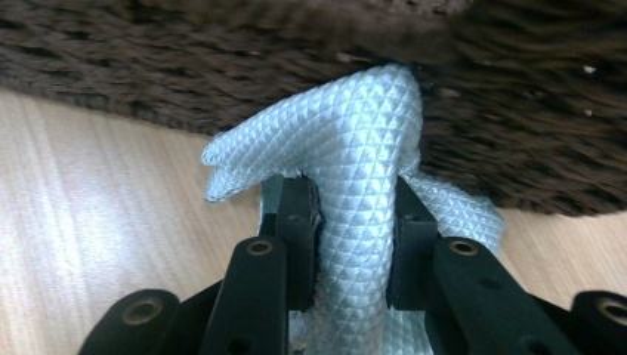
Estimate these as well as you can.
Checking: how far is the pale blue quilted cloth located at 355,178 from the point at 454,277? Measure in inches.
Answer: About 1 in.
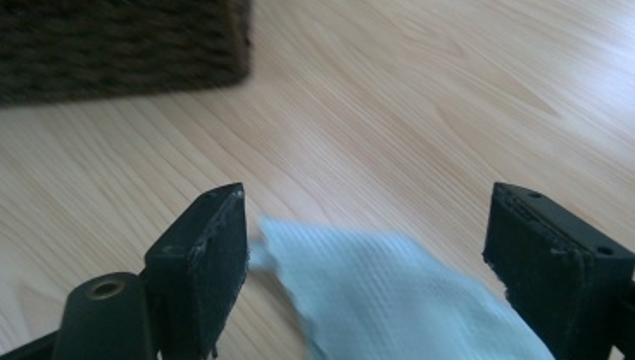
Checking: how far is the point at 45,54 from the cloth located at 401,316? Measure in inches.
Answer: About 9 in.
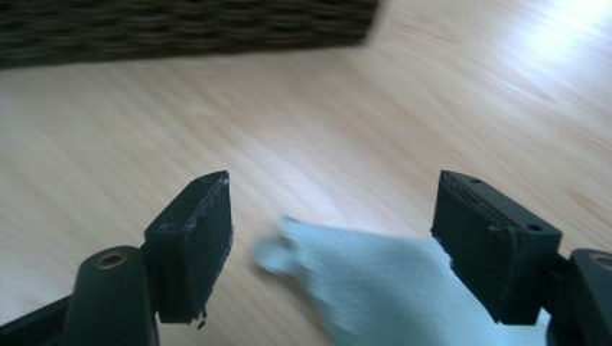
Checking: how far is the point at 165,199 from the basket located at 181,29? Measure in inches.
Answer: About 4 in.
